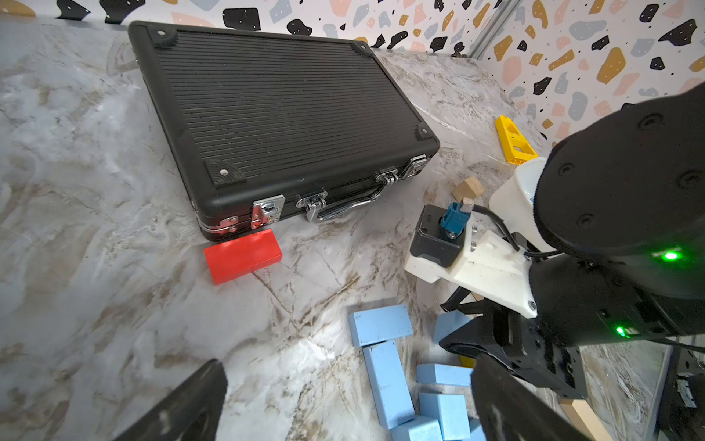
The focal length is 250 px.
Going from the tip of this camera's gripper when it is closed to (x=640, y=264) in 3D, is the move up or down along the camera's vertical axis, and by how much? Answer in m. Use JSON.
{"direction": "up", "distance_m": 0.039}

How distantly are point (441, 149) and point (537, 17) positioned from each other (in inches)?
20.54

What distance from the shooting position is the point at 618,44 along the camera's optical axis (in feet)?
1.758

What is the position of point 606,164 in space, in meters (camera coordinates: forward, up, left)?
(0.102, 0.025, -0.107)

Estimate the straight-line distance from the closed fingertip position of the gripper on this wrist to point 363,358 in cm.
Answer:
15.3

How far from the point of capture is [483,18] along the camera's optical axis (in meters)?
0.662

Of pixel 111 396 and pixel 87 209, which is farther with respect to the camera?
pixel 87 209

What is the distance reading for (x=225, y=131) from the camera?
8.41 inches

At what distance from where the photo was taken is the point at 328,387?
0.212m

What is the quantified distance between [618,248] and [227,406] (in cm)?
24.0

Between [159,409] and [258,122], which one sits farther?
[258,122]

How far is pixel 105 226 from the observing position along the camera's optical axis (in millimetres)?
206

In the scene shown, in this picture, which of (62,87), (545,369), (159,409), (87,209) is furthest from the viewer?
(62,87)

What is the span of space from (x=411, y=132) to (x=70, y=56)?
15.05 inches

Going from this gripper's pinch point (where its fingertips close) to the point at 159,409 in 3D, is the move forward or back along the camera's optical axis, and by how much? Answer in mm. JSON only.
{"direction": "back", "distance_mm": 26}

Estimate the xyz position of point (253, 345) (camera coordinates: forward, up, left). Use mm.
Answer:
(206, -91, 79)

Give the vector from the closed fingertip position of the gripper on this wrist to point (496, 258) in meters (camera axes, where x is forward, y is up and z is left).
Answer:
(0.074, 0.032, -0.101)

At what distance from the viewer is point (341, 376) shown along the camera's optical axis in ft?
0.722

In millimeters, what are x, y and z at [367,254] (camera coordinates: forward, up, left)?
(286, -28, -21)

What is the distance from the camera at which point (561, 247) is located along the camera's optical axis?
0.112 meters

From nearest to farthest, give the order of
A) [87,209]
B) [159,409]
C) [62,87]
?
[159,409] → [87,209] → [62,87]

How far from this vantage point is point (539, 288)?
0.170m

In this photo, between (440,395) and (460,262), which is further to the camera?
(440,395)

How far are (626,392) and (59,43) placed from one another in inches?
31.37

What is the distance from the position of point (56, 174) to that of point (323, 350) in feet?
0.881

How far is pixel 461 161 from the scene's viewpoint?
0.444 meters

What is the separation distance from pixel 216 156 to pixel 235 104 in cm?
6.3
